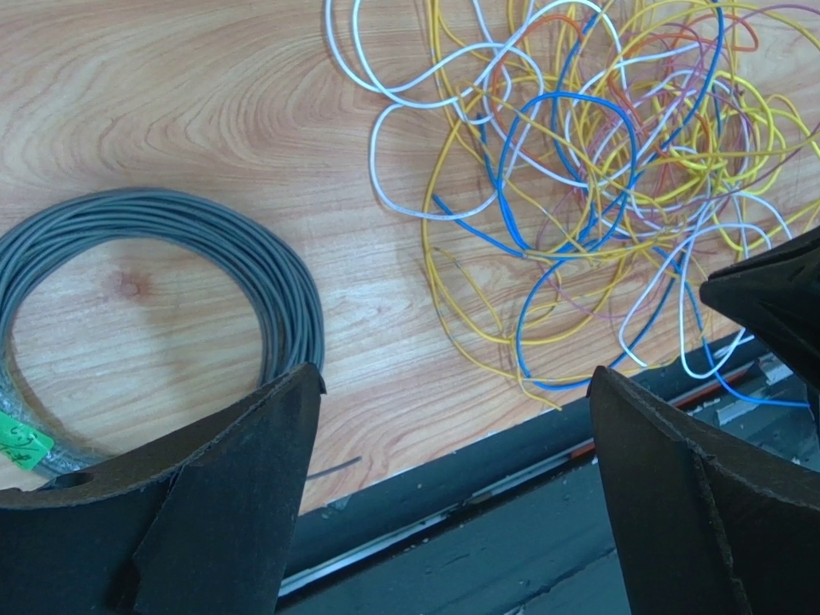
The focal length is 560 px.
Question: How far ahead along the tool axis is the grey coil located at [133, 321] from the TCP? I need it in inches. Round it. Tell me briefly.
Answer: Estimated 2 in.

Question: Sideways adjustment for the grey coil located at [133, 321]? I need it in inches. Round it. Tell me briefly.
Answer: 5 in left, roughly.

